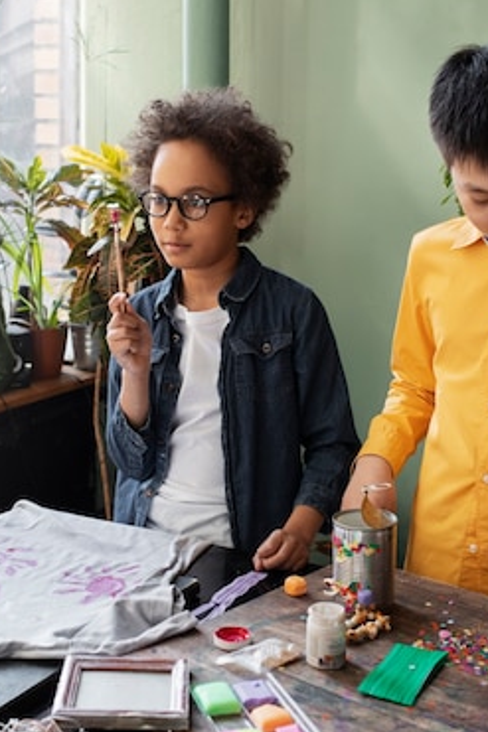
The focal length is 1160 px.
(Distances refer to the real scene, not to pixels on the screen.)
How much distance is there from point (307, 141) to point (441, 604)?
2.00 m

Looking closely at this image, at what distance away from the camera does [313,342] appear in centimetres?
219

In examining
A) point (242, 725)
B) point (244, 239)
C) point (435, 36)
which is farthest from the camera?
point (435, 36)

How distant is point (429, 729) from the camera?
4.31 ft

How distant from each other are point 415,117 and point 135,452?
1.51 metres

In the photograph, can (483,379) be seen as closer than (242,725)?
No

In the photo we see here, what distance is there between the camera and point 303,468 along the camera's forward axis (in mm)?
2275

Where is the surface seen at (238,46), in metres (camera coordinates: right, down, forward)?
(-0.02, -0.95, 3.39)

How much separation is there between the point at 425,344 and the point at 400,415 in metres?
0.13

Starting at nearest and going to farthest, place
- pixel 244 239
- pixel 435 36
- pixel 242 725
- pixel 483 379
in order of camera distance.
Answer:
pixel 242 725 → pixel 483 379 → pixel 244 239 → pixel 435 36

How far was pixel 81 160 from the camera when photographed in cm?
311

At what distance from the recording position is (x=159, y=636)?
1512 mm

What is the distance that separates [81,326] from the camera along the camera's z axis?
3.28 metres

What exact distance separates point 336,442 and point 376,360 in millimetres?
1254

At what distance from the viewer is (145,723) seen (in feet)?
4.33

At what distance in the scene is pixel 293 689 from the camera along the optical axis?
1.40 m

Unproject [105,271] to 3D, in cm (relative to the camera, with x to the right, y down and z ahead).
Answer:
(-37, -25, 309)

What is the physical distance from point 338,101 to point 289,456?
147 cm

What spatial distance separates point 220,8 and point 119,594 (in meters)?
2.06

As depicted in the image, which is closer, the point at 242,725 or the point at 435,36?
the point at 242,725

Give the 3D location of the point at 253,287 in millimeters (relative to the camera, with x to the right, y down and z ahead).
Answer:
(19, -151, 2205)

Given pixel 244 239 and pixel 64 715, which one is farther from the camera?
pixel 244 239

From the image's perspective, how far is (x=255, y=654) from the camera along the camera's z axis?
1477 millimetres
